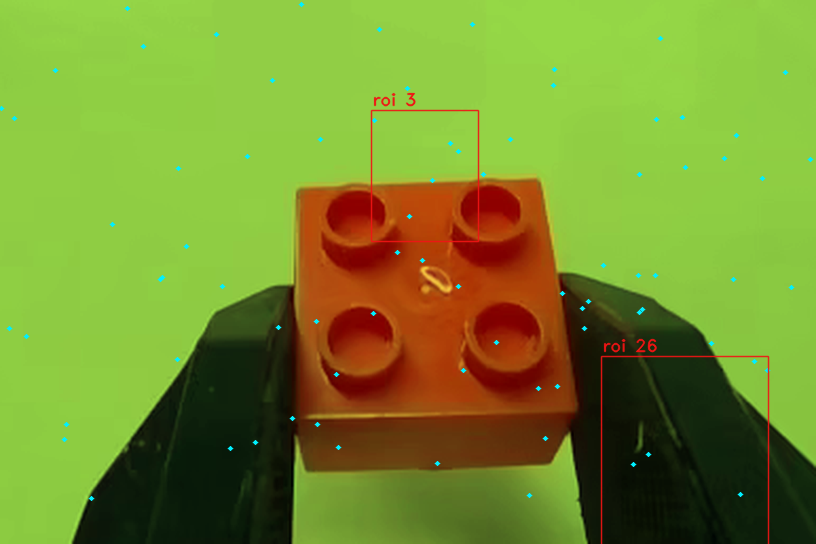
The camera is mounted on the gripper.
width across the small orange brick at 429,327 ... 3 cm
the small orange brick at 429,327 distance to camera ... 9 cm
